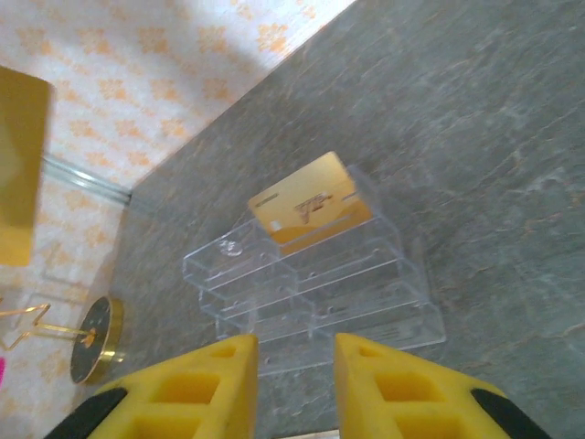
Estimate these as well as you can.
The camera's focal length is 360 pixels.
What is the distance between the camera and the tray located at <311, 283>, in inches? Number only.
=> 11.8
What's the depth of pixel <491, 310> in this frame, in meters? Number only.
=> 0.239
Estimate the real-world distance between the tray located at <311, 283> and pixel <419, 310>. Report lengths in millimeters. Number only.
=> 87
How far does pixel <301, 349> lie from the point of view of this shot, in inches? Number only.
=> 13.2
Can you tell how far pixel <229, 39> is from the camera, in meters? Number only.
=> 0.558
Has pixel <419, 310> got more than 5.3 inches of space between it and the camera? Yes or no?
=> Yes
